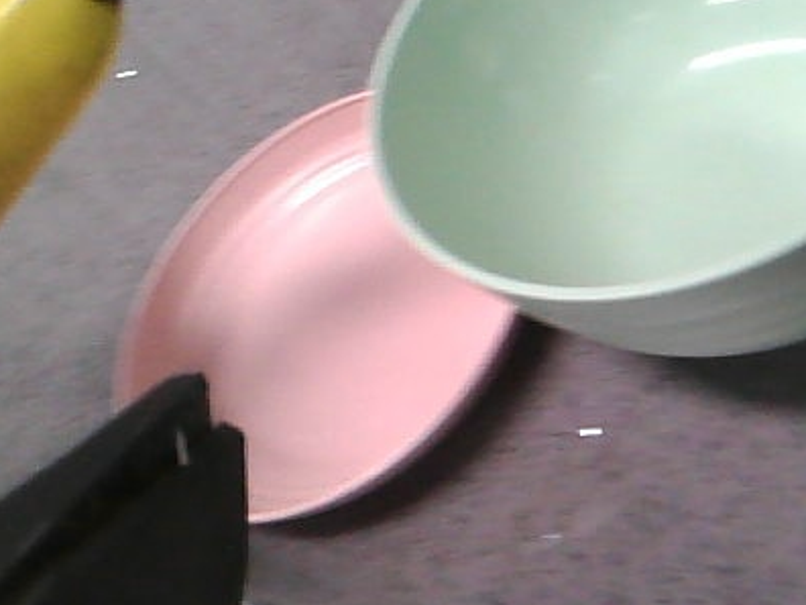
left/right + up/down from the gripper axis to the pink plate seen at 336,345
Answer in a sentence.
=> Shift 8.5 cm left and 13.5 cm down.
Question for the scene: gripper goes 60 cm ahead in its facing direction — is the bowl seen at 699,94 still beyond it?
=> no
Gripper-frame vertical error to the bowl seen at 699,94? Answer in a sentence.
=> Go 3.6 cm down.
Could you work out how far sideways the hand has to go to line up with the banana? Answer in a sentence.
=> It comes to 15.1 cm left.
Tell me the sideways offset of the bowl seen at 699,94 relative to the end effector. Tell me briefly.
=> About 5.4 cm right, I think.
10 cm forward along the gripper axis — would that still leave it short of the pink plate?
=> yes
